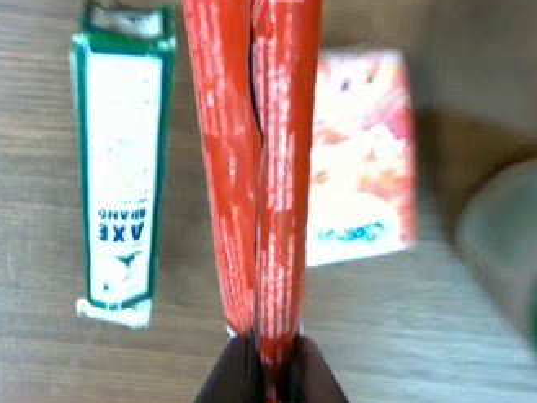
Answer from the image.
- the green packet at x=121, y=54 measured width: 3 cm
- the green packet at x=121, y=54 real-world length: 11 cm
